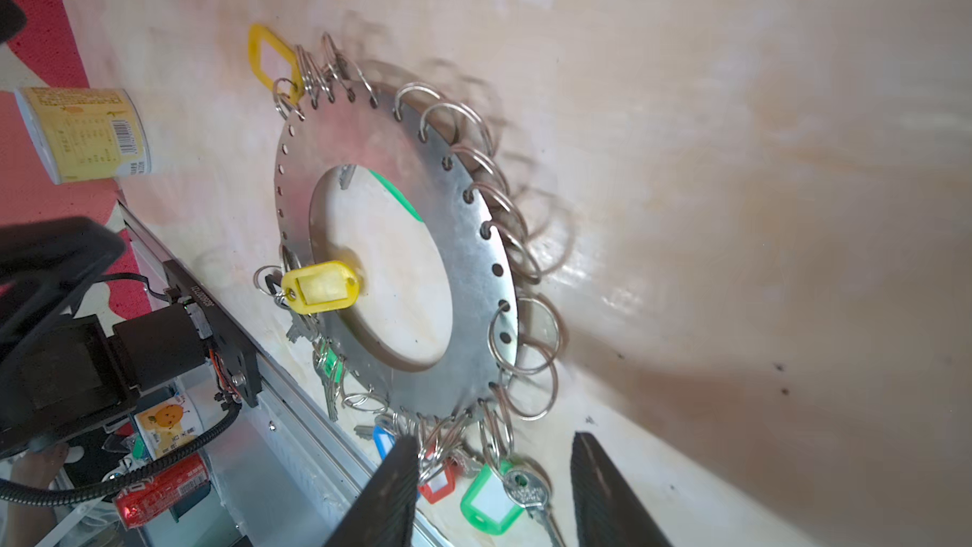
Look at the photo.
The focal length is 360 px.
(1) With scissors working down from the picture's top, which of the green tag at pixel (490, 510) or the grey metal disc do they reach first? Return JSON.
Solution: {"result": "the grey metal disc"}
(2) Quick one, camera's view: which side of the grey metal disc is farther from the gripper, right or left? Return JSON.
Solution: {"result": "left"}
